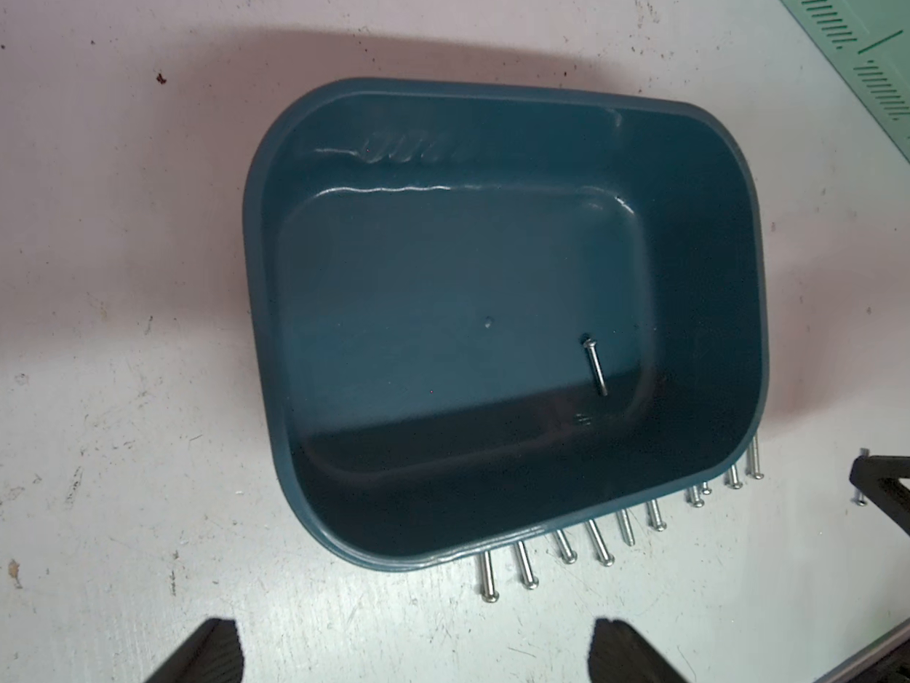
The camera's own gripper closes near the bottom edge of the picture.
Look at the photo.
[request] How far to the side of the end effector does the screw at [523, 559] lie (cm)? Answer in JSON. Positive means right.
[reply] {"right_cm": 6.2}
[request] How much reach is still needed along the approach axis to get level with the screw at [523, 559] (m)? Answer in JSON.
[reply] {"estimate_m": 0.132}
